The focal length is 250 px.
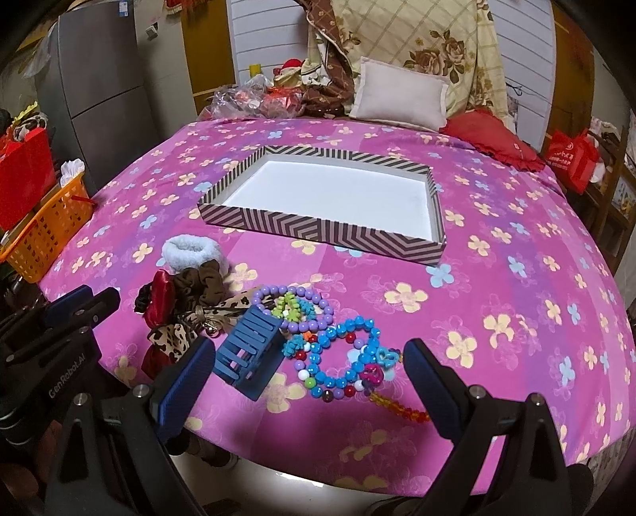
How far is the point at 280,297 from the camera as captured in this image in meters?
0.234

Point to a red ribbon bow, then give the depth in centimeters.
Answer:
(159, 296), 18.7 centimeters

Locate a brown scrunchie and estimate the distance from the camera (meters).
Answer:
[203, 284], 0.218 meters

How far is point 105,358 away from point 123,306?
75 millimetres

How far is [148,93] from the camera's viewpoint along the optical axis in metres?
1.124

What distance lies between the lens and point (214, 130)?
2.288 feet

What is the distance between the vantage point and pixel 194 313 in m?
0.208

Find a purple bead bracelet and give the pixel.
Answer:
(292, 308)

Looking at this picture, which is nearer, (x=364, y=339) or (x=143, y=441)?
(x=143, y=441)

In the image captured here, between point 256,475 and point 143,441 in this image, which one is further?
point 256,475

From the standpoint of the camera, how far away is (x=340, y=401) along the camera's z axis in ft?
0.574

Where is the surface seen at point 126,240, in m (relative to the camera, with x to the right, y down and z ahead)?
(-0.318, -0.055, 0.341)

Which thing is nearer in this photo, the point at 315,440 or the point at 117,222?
the point at 315,440

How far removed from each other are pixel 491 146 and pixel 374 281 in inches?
29.04

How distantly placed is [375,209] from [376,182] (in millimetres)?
88

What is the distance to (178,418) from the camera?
68 mm

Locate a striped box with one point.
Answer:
[318, 232]

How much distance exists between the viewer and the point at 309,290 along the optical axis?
24.2cm

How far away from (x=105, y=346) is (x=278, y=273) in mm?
237

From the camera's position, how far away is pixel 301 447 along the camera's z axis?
0.151 metres

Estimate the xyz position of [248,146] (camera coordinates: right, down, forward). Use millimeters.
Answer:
(-153, -330, 569)

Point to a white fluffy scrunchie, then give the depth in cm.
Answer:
(193, 252), 23.2 cm
